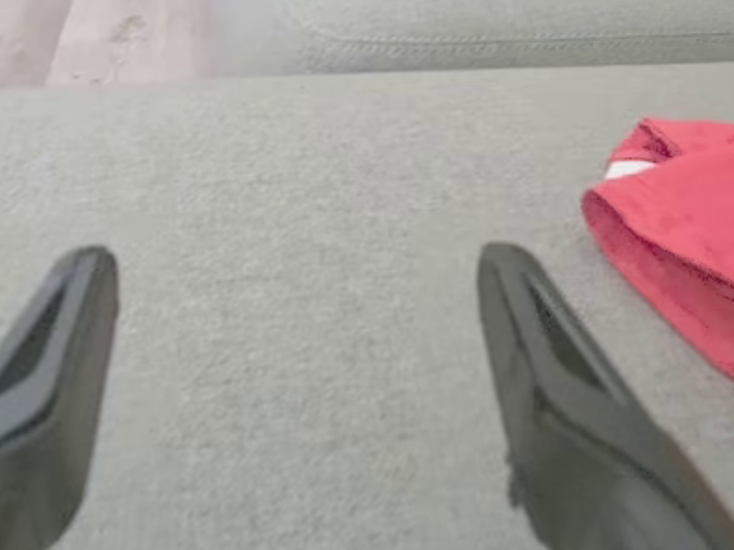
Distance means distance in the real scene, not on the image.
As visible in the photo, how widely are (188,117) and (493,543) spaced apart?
24.0cm

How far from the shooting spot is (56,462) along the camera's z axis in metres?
0.078

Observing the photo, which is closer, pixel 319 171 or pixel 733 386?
pixel 733 386

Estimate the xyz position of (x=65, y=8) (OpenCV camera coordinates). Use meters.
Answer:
(-0.558, -0.495, 1.607)

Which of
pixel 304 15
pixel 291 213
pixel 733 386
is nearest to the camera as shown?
pixel 733 386

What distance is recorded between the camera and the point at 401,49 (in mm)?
597

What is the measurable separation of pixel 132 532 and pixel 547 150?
222 mm

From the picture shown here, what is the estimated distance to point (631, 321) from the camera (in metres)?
0.266

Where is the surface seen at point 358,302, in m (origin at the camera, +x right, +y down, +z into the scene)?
(-0.003, 0.008, 0.267)

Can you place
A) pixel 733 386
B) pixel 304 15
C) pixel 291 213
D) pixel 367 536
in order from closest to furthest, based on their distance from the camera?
pixel 367 536 → pixel 733 386 → pixel 291 213 → pixel 304 15

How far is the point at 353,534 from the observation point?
203 millimetres

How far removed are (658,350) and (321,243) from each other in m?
0.105

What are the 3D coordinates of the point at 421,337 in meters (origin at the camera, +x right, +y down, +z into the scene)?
(0.015, 0.017, 0.255)

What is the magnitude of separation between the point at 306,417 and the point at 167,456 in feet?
0.117

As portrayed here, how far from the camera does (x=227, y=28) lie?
2.681ft

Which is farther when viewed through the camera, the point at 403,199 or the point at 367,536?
the point at 403,199

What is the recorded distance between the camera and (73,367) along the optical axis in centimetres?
8.4

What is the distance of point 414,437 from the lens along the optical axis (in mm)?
225

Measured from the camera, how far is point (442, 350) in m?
0.251

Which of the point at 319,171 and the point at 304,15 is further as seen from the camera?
the point at 304,15

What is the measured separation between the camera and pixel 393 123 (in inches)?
14.77

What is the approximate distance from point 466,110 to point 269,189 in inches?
4.48

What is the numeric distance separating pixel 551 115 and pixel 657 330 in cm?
14.9
